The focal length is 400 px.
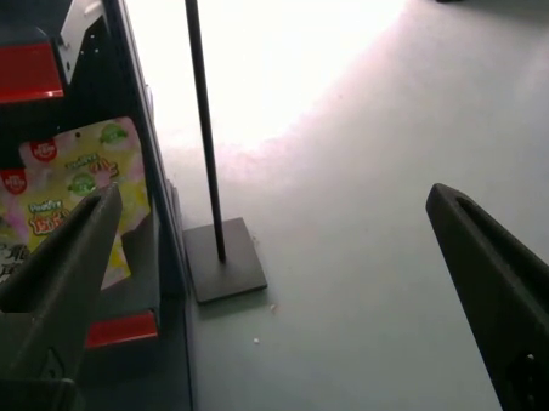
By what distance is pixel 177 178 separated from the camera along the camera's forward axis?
155.4cm

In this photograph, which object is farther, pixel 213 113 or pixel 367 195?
pixel 213 113

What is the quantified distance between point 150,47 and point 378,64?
4.050 feet

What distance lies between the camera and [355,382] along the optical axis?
3.549 feet

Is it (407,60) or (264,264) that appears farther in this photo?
(407,60)

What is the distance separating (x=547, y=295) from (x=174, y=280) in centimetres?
100.5

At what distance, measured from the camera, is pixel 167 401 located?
87.1 centimetres

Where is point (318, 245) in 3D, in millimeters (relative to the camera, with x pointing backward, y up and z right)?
(-1391, -139, 149)

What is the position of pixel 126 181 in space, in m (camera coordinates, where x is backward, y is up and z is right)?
(-0.641, 0.039, -0.242)

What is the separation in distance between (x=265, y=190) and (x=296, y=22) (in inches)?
55.13

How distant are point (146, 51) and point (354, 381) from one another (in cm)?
187.8

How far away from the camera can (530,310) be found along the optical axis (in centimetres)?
8.3

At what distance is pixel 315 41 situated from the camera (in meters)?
2.327

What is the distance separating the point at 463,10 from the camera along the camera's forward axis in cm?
273.8

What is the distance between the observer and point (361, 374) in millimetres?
1099

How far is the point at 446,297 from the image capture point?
1.282 metres

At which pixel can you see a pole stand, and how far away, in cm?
(218,255), 126.8 cm
